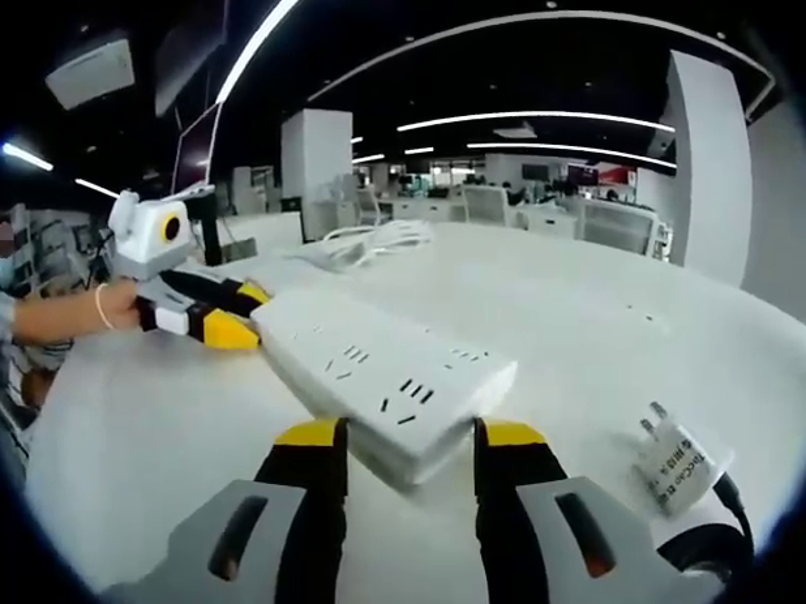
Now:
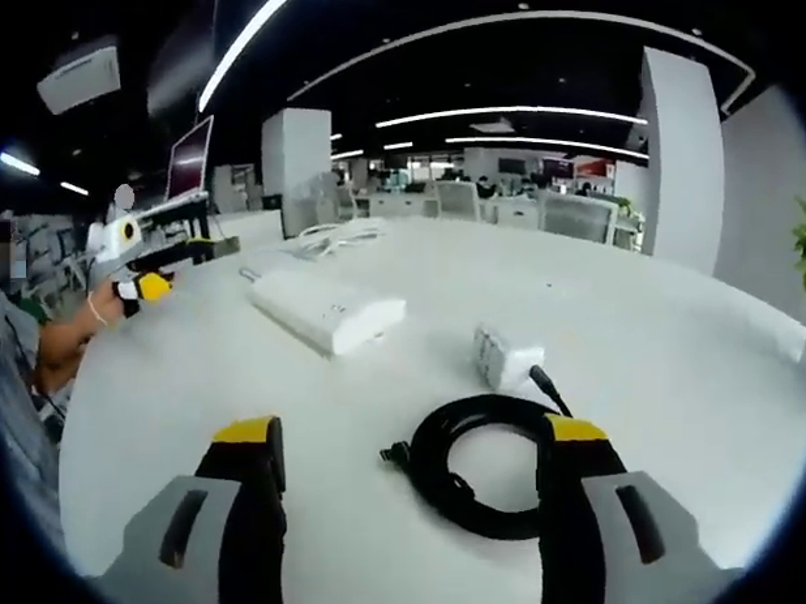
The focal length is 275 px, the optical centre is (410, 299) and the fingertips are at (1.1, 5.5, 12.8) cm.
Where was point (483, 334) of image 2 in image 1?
[682, 440]
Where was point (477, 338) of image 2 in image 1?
[668, 443]
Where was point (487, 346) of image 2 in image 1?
[686, 458]
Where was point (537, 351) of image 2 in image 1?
[730, 456]
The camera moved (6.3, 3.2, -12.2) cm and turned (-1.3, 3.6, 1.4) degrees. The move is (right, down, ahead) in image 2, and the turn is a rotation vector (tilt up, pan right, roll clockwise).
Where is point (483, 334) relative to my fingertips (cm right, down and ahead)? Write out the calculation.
In image 1: (682, 440)
Lens distortion: too large to triangulate
Depth by eye ≈ 19.4 cm
Right of the camera ≈ 5.3 cm
Down from the camera ≈ 2.5 cm
From the fingertips = (right, down, depth) - fingertips = (5.3, 2.5, 19.4) - (1.1, 5.5, 12.8) = (4.2, -3.0, 6.6) cm
Between the fingers? no
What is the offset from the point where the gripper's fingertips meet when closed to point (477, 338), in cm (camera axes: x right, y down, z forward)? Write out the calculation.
In image 1: (668, 443)
Lens distortion: too large to triangulate
Depth by eye ≈ 20.2 cm
Right of the camera ≈ 5.1 cm
Down from the camera ≈ 2.9 cm
From the fingertips = (right, down, depth) - fingertips = (5.1, 2.9, 20.2) - (1.1, 5.5, 12.8) = (4.0, -2.6, 7.4) cm
Between the fingers? no
